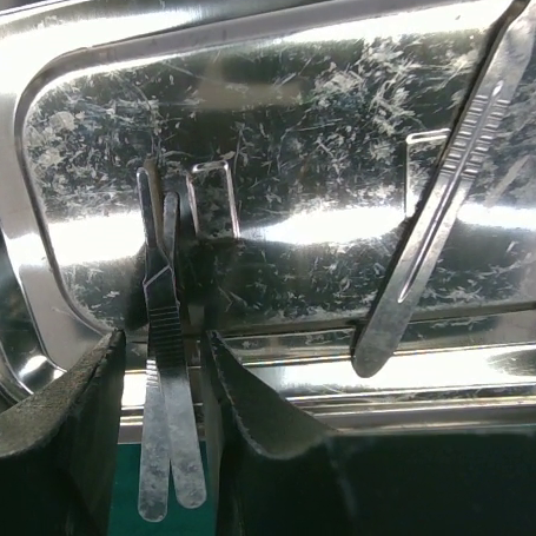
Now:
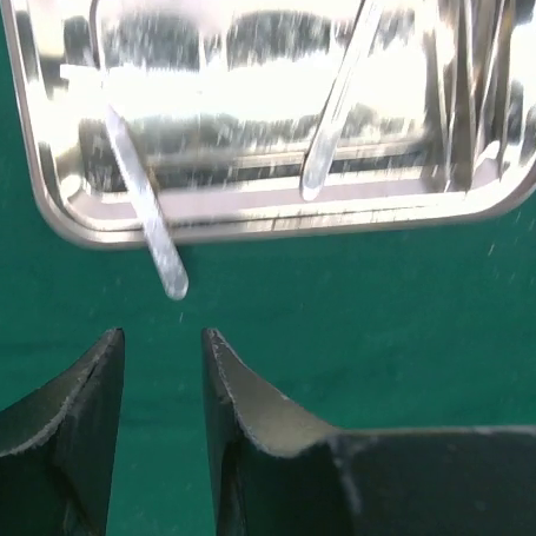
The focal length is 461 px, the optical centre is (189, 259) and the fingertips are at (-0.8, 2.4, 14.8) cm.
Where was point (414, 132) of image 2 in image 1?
[534, 296]
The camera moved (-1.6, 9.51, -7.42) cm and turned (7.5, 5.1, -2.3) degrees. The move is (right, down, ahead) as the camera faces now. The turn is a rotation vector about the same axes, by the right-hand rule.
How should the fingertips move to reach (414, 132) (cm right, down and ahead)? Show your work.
Match in image 1: (534, 296)
Lens distortion: small
Corrected for the turn = (534, 296) rotated by (-7.5, -5.1, 2.3) degrees = (477, 366)
Parallax in y = 366 − 132 = 234 px
Pixels from centre = 366 − 259 = 107 px
Depth = (focal length × move down − pixels from centre × move ahead) ÷ parallax = (461 × 9.51 − 107 × (-7.42)) ÷ 234 = (4384.11 − (-793.94)) ÷ 234 = 5178.05 ÷ 234 = 22.1 cm
Right of the camera ≈ 10.9 cm
Down from the camera ≈ -6.2 cm
From the fingertips = (right, down, depth) − fingertips = (10.9, -6.2, 22.1) − (-0.8, 2.4, 14.8) = (11.7, -8.6, 7.3) cm
Between the fingers? no
